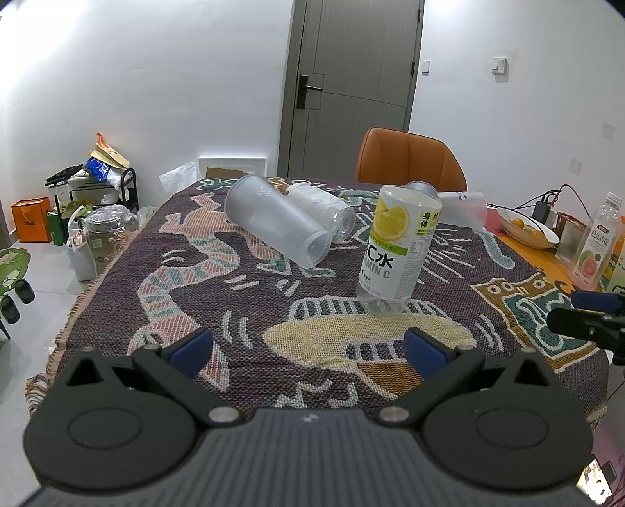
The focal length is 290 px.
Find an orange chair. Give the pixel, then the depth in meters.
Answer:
(410, 160), 0.989 meters

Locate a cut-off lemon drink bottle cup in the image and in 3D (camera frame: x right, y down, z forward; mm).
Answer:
(399, 250), at (80, -10, 253)

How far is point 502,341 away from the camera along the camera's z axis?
27.3cm

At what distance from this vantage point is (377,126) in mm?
1763

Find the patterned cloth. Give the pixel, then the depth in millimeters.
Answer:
(195,312), 267 millimeters

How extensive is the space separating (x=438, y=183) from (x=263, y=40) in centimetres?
133.9

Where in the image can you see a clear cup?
[324, 211]

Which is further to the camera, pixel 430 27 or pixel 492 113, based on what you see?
pixel 430 27

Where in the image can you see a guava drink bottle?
(598,242)

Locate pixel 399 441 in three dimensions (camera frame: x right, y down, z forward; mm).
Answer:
(18, 37, 49)

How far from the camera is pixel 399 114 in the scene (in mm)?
1736

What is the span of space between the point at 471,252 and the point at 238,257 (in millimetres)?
388

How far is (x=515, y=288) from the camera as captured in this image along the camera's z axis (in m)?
0.355

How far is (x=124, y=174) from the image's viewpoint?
148.5 cm

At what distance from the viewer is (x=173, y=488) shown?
0.034 metres

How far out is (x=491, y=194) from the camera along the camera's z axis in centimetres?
110.6

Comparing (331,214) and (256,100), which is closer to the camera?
(331,214)

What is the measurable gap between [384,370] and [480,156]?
1324 mm

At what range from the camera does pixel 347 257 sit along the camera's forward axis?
1.306ft

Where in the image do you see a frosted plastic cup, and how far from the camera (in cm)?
(275,226), 36.4 cm

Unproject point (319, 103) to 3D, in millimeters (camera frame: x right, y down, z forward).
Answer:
(59, -989, 1639)

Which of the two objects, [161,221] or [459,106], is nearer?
[161,221]

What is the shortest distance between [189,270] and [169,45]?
176.5cm
